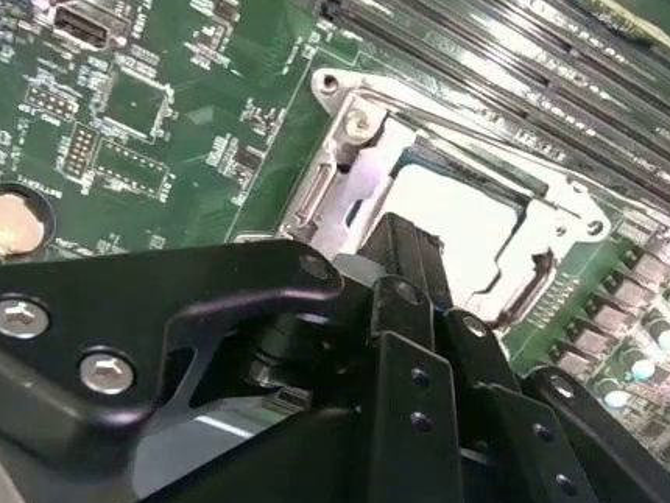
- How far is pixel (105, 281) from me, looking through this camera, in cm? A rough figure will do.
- About 8cm from the camera.
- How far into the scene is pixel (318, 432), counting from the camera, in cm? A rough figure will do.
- Approximately 8cm.
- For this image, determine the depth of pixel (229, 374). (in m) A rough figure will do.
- Approximately 0.11m.
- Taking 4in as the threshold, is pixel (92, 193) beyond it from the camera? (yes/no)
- yes
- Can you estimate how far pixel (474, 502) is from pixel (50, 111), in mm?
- I'd say 159mm.
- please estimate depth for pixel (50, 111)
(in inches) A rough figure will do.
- That's 7in.
